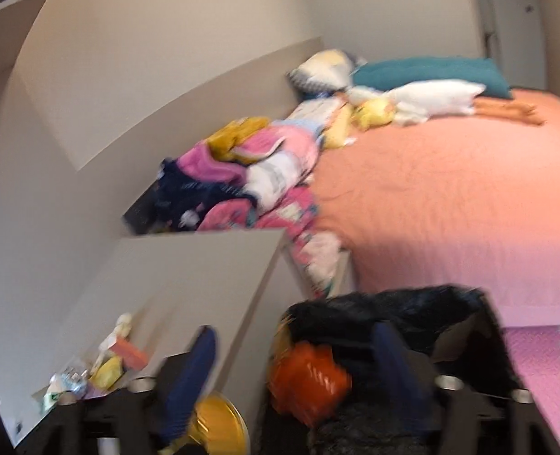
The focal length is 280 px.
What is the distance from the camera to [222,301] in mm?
356

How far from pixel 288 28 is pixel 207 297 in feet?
6.508

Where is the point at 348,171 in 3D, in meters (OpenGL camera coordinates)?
(0.255, 0.216, -1.020)

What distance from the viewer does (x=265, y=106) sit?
1330 mm

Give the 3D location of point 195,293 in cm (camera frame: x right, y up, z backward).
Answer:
(-12.4, -9.4, -38.7)

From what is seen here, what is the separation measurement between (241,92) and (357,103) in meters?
0.651

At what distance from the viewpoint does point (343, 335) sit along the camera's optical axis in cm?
42.0

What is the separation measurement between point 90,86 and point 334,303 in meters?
0.790

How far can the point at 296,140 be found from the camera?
37.43 inches

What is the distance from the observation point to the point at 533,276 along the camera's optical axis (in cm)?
54.5

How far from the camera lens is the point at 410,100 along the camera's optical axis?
120.7cm

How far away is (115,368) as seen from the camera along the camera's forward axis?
30.2 centimetres

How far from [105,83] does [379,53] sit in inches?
96.96

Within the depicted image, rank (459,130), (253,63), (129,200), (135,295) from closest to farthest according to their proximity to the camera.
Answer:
(135,295), (129,200), (459,130), (253,63)

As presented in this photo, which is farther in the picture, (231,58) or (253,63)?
(253,63)

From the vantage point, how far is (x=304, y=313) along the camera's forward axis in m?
0.413

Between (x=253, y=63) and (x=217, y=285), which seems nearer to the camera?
(x=217, y=285)
